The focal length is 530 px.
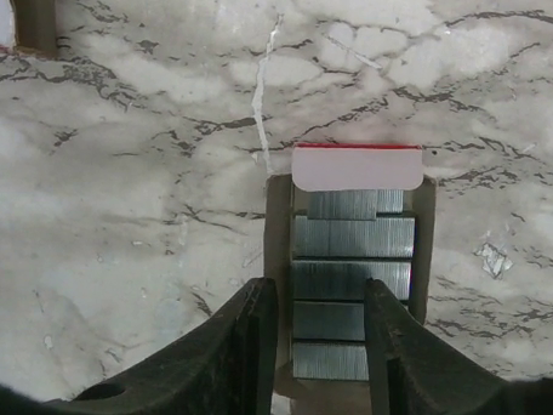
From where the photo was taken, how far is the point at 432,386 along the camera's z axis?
7.1cm

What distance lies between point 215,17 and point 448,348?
104 millimetres

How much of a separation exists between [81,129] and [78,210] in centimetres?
2.4

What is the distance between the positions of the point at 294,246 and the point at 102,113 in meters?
0.066

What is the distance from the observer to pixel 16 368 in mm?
181

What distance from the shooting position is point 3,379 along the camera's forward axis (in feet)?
0.598

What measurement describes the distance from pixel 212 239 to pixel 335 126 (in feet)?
0.163

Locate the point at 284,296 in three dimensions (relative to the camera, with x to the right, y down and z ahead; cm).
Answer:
(0.3, 2.7, 16.1)

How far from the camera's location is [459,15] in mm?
137

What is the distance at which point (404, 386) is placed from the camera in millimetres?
72

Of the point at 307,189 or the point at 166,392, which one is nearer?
the point at 166,392

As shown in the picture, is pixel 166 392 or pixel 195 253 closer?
pixel 166 392

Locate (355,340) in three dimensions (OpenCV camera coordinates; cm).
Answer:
(2.4, 4.1, 15.8)

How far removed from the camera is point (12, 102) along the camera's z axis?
15.7 cm

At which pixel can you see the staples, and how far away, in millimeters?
(354, 236), 150 millimeters

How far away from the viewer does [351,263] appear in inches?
6.01

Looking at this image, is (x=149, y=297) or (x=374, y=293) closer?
(x=374, y=293)

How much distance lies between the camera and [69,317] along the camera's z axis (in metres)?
0.174
